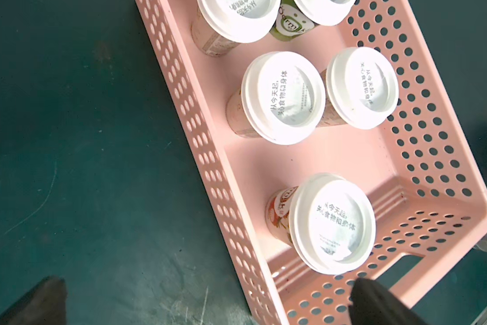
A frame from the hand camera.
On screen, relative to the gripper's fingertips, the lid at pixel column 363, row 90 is higher.
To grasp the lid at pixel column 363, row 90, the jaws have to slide right.
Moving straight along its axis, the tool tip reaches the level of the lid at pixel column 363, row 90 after 19.2 cm.
